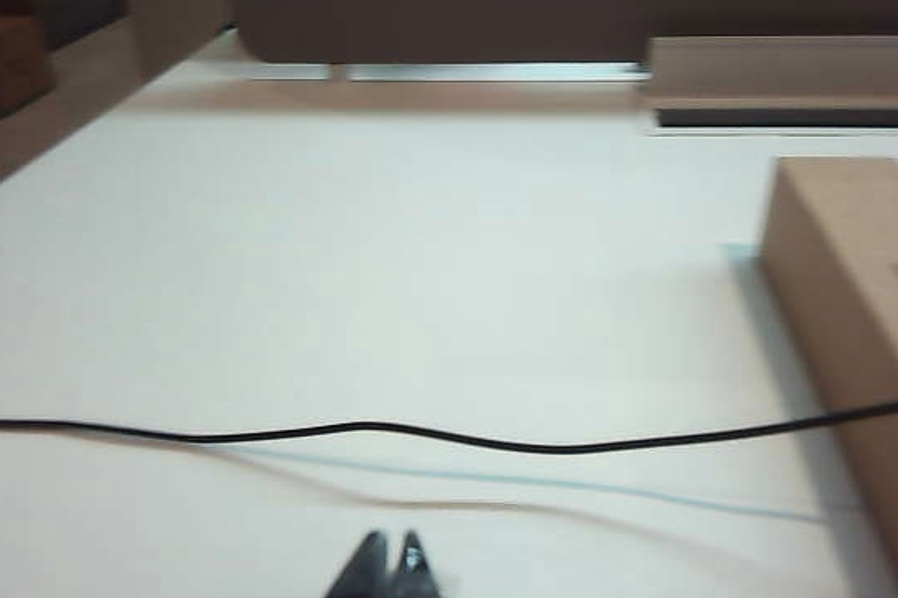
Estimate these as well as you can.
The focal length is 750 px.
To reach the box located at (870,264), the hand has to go right.
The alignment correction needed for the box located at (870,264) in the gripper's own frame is 17.9 cm right and 7.7 cm down.
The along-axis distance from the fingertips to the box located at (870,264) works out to 21.5 cm.
